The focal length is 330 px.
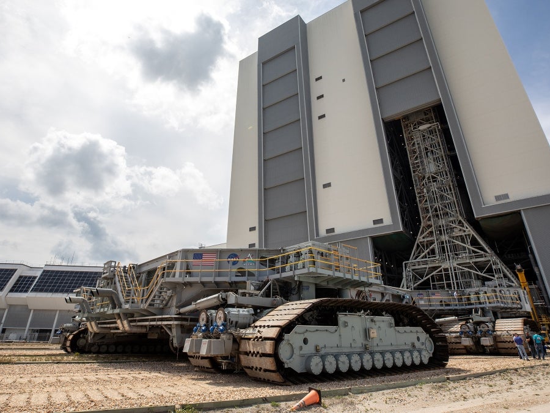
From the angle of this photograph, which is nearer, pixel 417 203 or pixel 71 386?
pixel 71 386

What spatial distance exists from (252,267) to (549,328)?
26897mm

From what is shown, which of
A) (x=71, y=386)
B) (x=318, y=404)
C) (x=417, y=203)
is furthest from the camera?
(x=417, y=203)

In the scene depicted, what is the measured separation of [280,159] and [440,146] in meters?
17.4

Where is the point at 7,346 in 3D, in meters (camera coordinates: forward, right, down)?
(25.24, -20.52, 10.70)

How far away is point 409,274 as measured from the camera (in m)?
31.5

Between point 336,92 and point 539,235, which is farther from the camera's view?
point 336,92

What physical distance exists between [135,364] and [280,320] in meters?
7.96

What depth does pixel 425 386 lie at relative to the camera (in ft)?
23.8

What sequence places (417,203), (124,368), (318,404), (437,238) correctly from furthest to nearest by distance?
(417,203)
(437,238)
(124,368)
(318,404)

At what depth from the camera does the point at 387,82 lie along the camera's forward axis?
112 ft

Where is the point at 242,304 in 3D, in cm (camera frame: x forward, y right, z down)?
(1100, -109, 326)

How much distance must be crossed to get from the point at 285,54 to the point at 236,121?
11008 millimetres

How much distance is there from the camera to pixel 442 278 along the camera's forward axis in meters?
32.2

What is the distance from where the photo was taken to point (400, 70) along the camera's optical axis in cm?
3362

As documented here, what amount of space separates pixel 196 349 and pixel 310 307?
10.8 feet

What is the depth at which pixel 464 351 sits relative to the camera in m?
16.8

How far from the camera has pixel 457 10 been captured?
32.1 metres

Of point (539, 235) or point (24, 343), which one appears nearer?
point (539, 235)

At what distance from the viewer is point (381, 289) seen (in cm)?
1677

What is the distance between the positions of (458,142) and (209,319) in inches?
1077

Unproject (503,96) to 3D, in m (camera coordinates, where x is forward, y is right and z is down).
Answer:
(27.73, 19.17, -9.16)

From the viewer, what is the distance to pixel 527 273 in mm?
35135
